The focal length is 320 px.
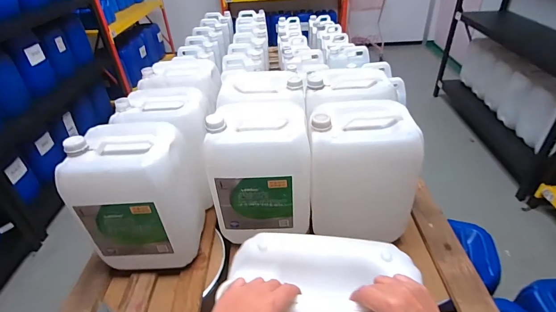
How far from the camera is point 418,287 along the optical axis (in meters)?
0.364

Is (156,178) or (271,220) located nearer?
(156,178)

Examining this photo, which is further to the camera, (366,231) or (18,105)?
(18,105)

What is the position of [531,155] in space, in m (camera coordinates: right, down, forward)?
(1.543, -0.001, 1.942)

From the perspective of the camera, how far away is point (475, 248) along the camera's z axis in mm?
1350

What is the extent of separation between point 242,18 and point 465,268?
6.921 feet

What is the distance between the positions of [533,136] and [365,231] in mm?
2110

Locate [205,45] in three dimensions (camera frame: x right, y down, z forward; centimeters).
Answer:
(-40.0, -61.1, 175.7)

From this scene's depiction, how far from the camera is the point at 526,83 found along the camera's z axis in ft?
7.389

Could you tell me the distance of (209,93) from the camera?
1128 millimetres

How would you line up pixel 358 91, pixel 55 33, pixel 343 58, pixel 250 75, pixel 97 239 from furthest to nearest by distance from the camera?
pixel 55 33
pixel 343 58
pixel 250 75
pixel 358 91
pixel 97 239

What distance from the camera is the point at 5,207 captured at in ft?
5.841

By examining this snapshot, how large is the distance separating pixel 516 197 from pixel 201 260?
2260mm

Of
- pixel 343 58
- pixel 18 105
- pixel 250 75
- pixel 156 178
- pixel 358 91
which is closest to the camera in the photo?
pixel 156 178

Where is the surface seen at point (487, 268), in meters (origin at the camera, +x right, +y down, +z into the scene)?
(0.854, 0.460, 1.300)

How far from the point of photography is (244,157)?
31.89 inches

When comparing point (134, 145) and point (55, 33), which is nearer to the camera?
point (134, 145)

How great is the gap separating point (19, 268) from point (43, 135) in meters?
0.873

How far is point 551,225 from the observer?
6.294 ft

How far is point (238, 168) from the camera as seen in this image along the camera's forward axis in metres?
0.812

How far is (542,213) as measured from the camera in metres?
1.994

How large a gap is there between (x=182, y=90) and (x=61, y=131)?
1838mm

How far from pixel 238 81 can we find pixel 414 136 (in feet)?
1.990
